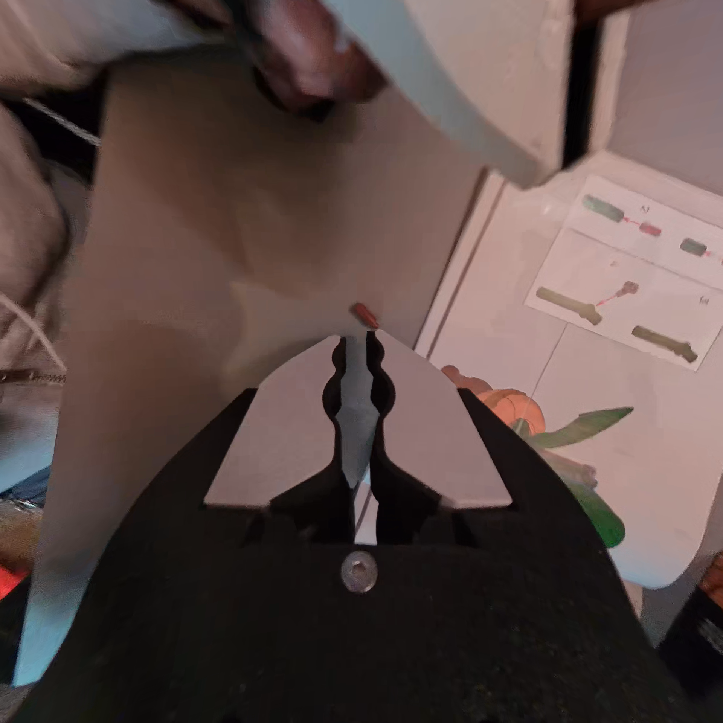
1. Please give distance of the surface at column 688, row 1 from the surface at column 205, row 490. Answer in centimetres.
~25.8 centimetres
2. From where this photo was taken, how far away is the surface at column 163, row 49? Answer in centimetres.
~14.0 centimetres
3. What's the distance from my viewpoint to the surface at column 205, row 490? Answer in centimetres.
~6.5 centimetres
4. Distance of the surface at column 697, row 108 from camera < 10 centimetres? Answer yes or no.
no
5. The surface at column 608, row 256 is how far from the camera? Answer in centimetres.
~14.8 centimetres
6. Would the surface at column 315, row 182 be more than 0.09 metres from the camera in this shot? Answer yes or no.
yes
